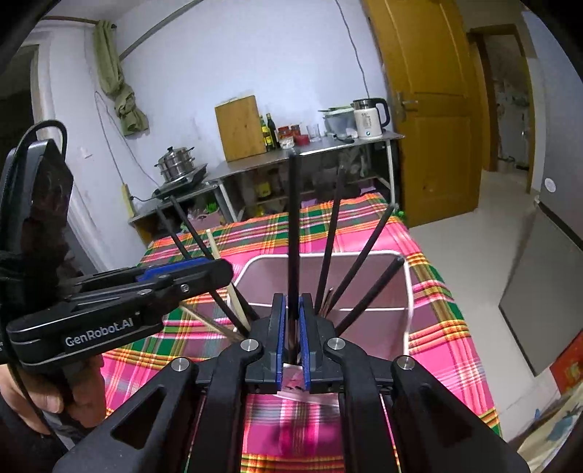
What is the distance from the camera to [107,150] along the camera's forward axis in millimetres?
1047

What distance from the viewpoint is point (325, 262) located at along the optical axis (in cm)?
14.8

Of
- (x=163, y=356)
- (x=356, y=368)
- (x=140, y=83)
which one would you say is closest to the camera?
(x=356, y=368)

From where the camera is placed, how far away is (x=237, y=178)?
1.45m

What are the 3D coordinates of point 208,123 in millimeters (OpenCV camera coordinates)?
(-590, -892, 1404)

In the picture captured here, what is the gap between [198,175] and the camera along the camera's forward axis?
134.4 centimetres

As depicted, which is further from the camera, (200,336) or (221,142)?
(221,142)

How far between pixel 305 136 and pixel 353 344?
1.51 meters

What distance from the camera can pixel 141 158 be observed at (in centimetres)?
147.4

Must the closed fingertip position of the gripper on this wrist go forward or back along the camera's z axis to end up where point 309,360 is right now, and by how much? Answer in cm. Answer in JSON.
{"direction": "back", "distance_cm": 5.6}

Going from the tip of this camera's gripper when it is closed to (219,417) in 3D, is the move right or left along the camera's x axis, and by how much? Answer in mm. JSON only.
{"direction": "left", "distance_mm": 20}

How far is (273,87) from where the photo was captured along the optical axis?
1.28m

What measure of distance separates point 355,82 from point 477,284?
1.56 metres

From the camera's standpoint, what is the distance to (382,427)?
4.1 centimetres

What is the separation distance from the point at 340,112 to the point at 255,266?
1.30 m

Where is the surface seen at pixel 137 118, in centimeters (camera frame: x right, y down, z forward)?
(-117.3, -97.3, 123.7)

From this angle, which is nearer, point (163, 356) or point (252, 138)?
point (163, 356)

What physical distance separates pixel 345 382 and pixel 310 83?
168.4 cm

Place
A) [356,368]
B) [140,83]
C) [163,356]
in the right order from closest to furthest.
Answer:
[356,368] → [163,356] → [140,83]

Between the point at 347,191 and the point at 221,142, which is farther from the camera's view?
the point at 221,142

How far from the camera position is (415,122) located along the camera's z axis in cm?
108.2

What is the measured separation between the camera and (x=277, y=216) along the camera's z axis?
0.61 m

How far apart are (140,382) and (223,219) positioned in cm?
115.6

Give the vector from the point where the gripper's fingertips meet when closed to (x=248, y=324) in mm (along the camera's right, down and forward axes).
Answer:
(-38, 37, 65)

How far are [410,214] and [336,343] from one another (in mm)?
1624

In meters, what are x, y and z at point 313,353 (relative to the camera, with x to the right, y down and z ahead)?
(0.009, 0.040, 0.076)

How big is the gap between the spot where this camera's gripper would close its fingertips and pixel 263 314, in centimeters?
7.9
